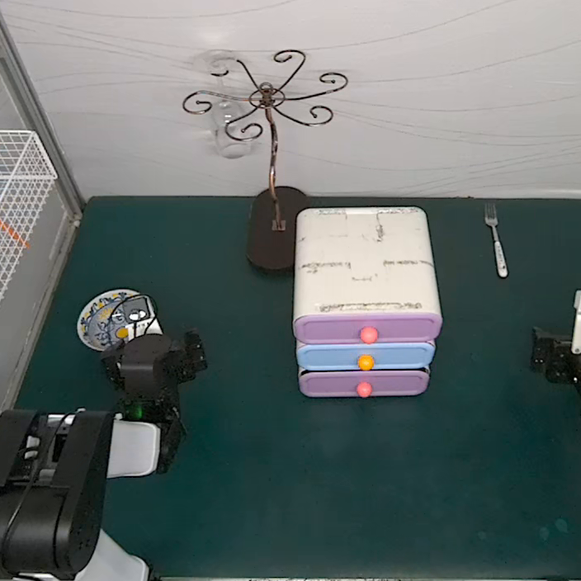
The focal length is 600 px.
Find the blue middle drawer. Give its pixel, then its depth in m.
(309, 356), 0.868 m
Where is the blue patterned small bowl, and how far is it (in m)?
(93, 318), 1.003 m
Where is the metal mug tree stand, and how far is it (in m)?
(277, 217), 1.144 m
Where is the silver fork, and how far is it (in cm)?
(491, 210), 121.5 cm
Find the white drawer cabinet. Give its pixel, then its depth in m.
(366, 259), 0.848 m
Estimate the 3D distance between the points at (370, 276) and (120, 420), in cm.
37.3
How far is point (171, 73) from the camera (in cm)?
102.1
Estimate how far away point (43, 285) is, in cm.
115.2
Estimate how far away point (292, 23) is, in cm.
95.8
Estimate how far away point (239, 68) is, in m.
0.984
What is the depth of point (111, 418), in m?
0.516
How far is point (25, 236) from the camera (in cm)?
74.4
